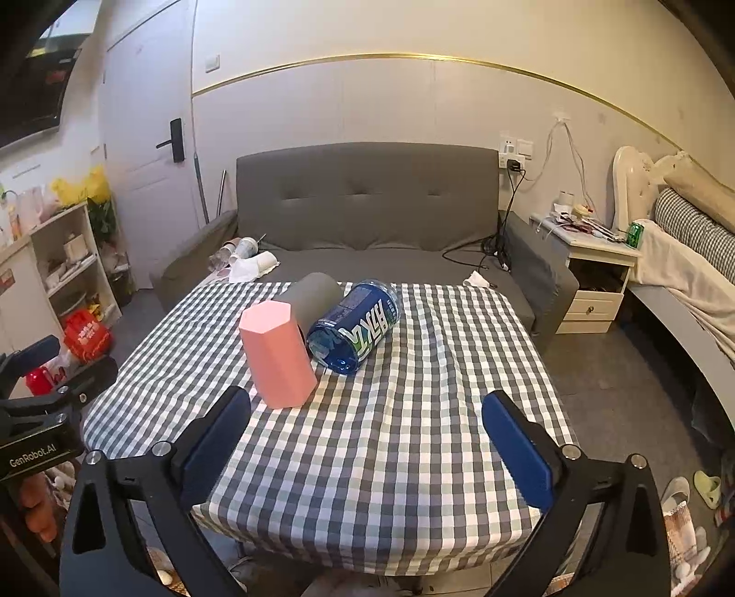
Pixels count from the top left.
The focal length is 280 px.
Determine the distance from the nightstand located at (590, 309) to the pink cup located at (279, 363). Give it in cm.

Approx. 133.4 cm.

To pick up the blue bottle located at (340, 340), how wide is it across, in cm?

Approx. 5.8 cm.

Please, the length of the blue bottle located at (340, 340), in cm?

Approx. 12.0 cm.

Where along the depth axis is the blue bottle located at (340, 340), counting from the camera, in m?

Approx. 0.277 m.

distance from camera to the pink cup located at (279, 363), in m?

Approx. 0.238 m.

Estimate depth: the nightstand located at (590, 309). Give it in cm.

Approx. 99.9 cm.

